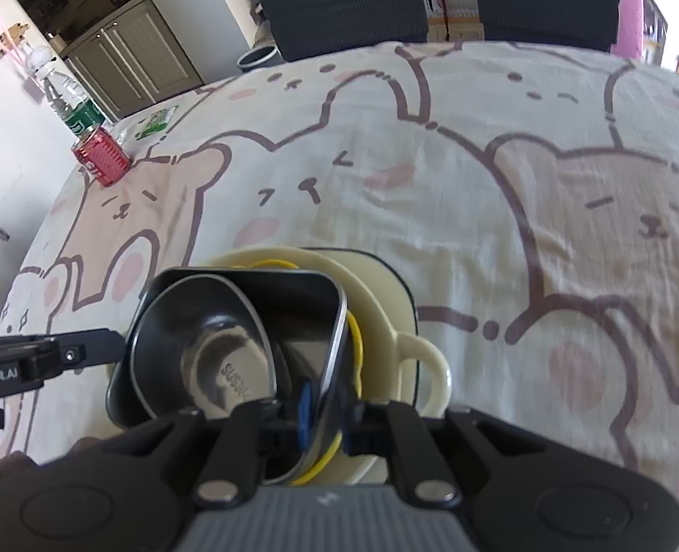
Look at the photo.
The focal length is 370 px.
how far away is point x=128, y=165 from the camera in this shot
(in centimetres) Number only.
49.9
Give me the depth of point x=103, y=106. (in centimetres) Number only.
217.2
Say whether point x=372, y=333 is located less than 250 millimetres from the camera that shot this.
yes
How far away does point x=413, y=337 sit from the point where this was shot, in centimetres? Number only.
18.4
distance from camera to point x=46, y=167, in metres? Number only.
0.840
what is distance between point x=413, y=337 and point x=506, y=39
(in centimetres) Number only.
96.5
